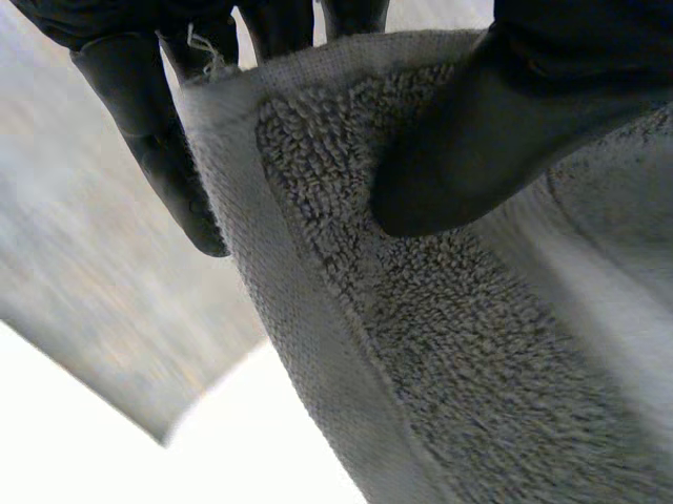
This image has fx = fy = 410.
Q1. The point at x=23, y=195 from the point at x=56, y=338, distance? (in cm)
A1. 18 centimeters

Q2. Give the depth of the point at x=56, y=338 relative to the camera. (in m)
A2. 0.52 meters

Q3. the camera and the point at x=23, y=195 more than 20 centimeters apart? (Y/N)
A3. Y

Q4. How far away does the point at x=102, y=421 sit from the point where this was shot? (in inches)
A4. 20 inches

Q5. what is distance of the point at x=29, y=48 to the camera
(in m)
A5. 0.45 meters

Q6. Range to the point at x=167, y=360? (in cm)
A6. 56 centimeters

